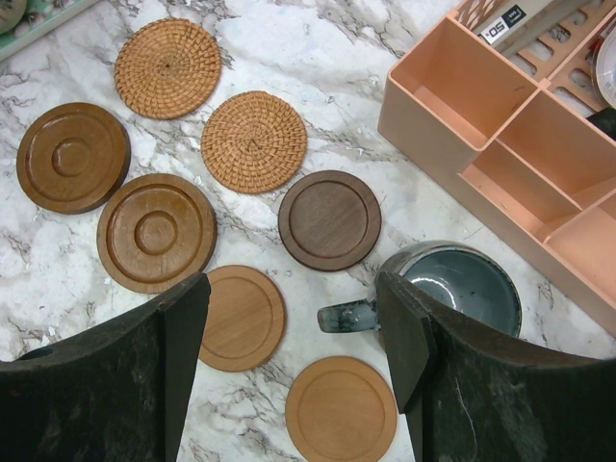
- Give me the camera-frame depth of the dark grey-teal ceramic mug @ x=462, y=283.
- That's 29.5 centimetres.
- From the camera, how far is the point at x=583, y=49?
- Approximately 33.4 centimetres.
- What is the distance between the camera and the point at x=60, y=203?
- 35.0 centimetres, roughly.
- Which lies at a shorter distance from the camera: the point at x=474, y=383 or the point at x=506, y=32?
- The point at x=474, y=383.
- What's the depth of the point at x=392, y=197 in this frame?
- The depth is 33.5 centimetres.
